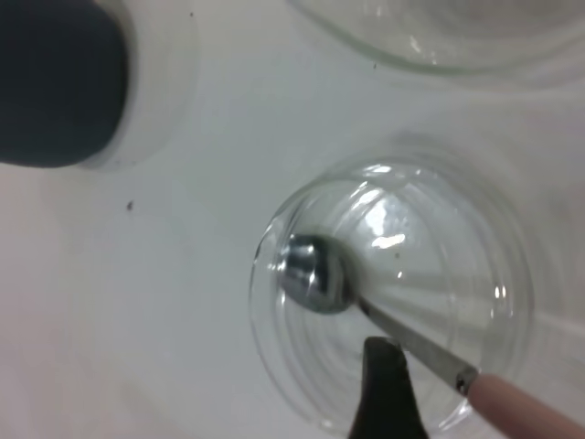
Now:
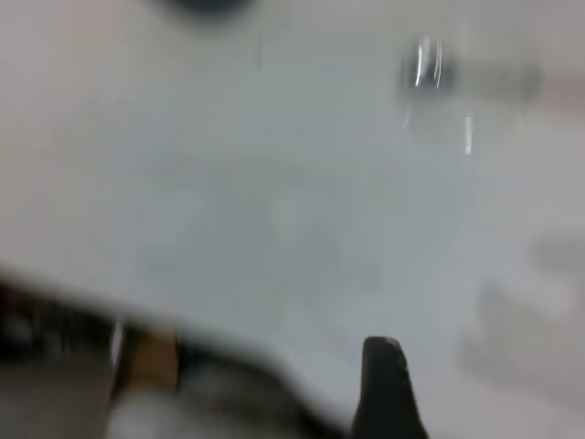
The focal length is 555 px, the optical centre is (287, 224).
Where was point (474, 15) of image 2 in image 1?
[402, 230]
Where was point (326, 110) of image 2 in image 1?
[208, 367]
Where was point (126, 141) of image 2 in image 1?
[37, 359]
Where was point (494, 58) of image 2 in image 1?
[442, 325]
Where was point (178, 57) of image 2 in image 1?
[73, 257]
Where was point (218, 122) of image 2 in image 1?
[105, 355]
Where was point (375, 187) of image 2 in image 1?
out of view
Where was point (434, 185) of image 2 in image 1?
out of view
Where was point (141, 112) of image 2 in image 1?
[46, 325]
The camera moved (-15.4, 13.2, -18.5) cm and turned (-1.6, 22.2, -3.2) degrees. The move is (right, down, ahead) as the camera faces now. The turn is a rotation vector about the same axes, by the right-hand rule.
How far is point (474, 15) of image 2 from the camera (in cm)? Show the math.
Same point in image 1: (402, 230)
Lens distortion: small
Without the rotation = (402, 230) rotated by (1.6, -22.2, 3.2) degrees = (184, 215)
Parallax in x = 184 - 474 = -290 px
Pixels from centre = 184 - 287 = -103 px
Depth = (focal length * move right - pixels from centre * move ahead) / parallax = (555 * (-15.4) - (-103) * (-18.5)) / (-290) = (-8547 - 1905.5) / (-290) = -10452.5 / (-290) = 36.0 cm
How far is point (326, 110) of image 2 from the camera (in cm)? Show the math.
Same point in image 1: (208, 367)
Lens distortion: small
Without the rotation = (208, 367) rotated by (1.6, -22.2, 3.2) degrees = (-45, 359)
Parallax in x = -45 - 326 = -371 px
Pixels from centre = -45 - 287 = -332 px
Depth = (focal length * move right - pixels from centre * move ahead) / parallax = (555 * (-15.4) - (-332) * (-18.5)) / (-371) = (-8547 - 6142) / (-371) = -14689 / (-371) = 39.6 cm
